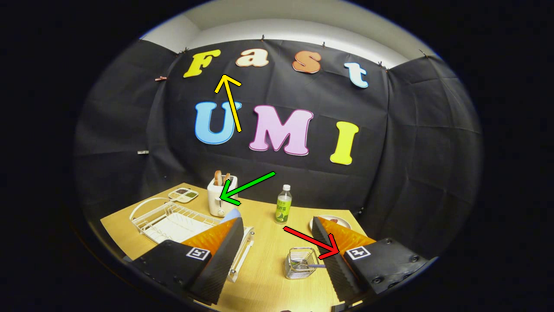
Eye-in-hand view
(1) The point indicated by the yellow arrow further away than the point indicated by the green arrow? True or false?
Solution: True.
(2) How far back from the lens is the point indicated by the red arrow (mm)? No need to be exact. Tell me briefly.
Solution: Depth: 74 mm.
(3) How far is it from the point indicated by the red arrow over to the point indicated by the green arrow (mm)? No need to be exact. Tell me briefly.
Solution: Somewhere around 524 mm.
